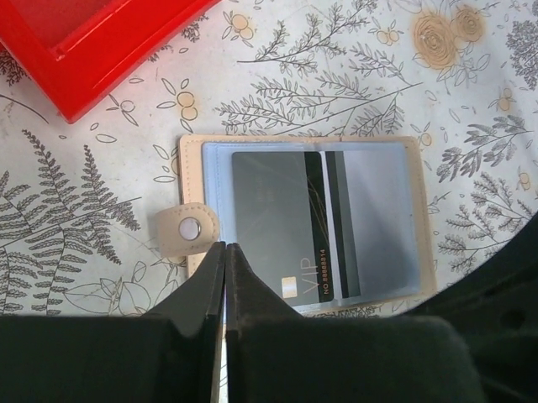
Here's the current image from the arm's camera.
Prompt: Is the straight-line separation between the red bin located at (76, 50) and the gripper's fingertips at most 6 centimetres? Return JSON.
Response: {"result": false}

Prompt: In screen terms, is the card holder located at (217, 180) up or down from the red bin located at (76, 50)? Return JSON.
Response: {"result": "down"}

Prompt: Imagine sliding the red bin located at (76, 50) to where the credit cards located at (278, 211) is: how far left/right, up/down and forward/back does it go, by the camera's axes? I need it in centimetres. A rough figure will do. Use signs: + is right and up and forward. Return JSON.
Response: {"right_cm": 9, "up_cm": -6, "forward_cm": 6}

